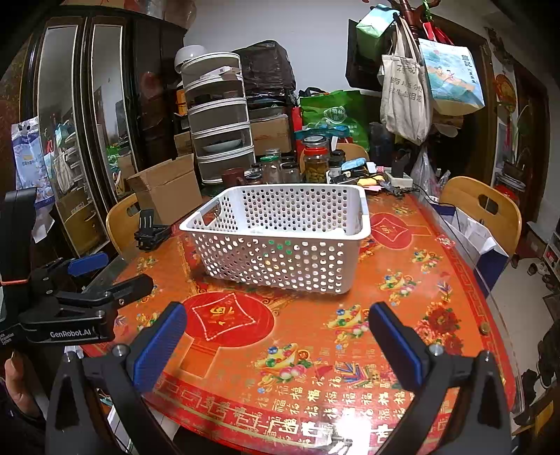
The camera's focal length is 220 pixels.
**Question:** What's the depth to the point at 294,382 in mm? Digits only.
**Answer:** 225

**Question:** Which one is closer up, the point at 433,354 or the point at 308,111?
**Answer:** point at 433,354

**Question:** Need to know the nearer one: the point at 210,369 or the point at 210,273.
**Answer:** point at 210,369

